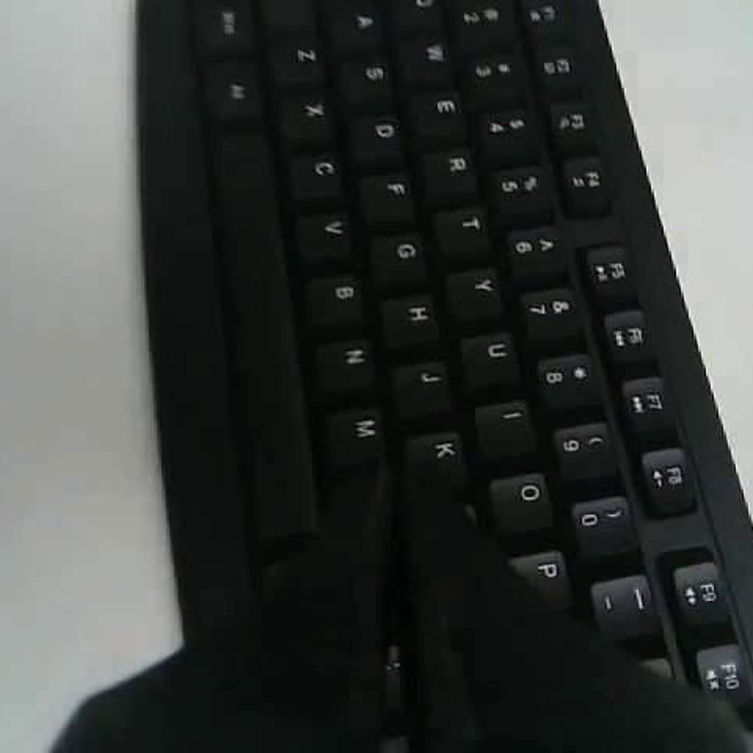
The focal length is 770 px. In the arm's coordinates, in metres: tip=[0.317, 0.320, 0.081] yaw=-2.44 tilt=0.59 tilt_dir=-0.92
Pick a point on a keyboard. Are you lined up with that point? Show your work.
Keyboard: pixel (410, 267)
Where the gripper would land: (371, 547)
Gap right in the image ≈ 0.008 m
Gap up in the image ≈ 0.074 m
Image right, in the arm's axes = (cos(yaw), sin(yaw)) = (cos(-2.44), sin(-2.44)) = (-0.764, -0.645)
Image up, in the arm's axes = (-sin(yaw), cos(yaw)) = (0.645, -0.764)
Move = gap right × image right + gap up × image up = 0.008 × (-0.764, -0.645) + 0.074 × (0.645, -0.764) = (0.042, -0.062) m
Goal = tip + move = (0.317, 0.320) + (0.042, -0.062) = (0.359, 0.258) m
Length of the move = √(0.042² + (-0.062)²) = 0.075 m
Lined up (within 0.02 m)? 0.075 ≥ 0.02, so no
